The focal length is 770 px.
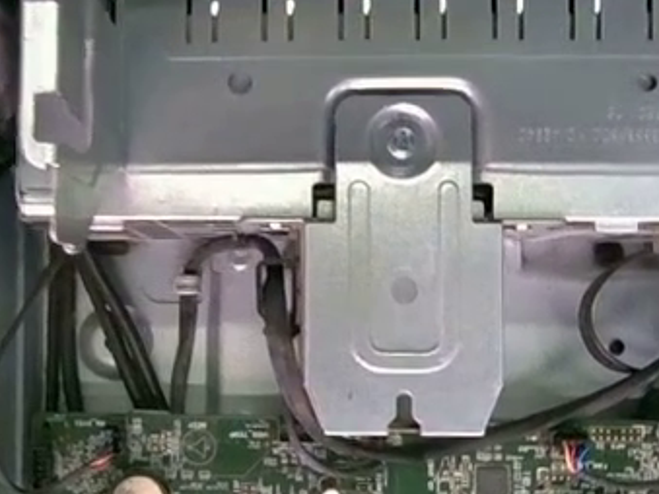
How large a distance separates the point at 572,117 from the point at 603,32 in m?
0.02

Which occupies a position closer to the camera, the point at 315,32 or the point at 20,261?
the point at 315,32

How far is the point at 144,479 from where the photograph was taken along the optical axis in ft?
0.85

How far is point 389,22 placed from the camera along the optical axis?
0.645 feet

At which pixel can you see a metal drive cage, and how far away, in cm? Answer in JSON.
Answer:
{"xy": [389, 86], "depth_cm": 19.6}

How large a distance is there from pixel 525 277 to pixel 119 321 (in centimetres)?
15.0

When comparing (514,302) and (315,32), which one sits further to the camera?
(514,302)

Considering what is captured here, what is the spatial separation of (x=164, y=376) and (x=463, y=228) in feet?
0.46

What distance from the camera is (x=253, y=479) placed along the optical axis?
0.881 feet

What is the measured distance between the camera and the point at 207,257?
284 mm

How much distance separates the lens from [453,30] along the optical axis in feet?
0.65

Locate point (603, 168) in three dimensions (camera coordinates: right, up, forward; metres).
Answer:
(0.067, 0.019, 0.200)

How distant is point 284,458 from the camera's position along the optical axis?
27.0cm

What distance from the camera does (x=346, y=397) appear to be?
191 millimetres

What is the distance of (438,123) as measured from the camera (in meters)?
0.20

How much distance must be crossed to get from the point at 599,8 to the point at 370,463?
0.528 feet

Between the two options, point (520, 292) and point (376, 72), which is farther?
point (520, 292)

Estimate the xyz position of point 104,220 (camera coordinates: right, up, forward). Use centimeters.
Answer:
(-5.8, 0.7, 19.3)
